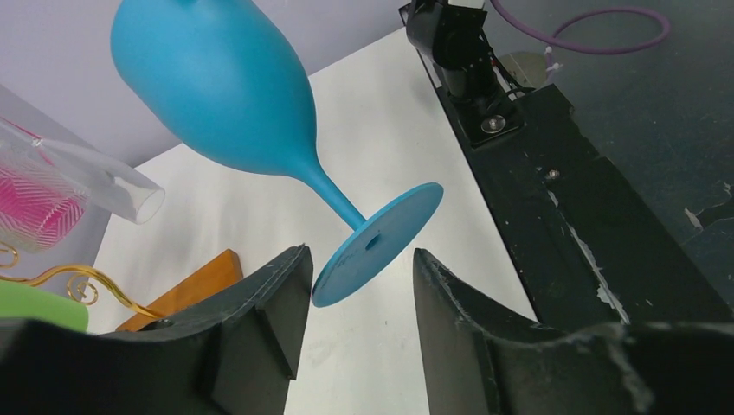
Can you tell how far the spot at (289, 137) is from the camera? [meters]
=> 0.176 m
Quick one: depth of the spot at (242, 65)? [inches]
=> 6.5 in
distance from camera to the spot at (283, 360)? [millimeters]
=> 107 mm
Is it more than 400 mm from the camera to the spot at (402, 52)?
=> Yes
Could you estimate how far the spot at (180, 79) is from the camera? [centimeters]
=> 16.6 cm
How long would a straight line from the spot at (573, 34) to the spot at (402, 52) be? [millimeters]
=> 273 mm
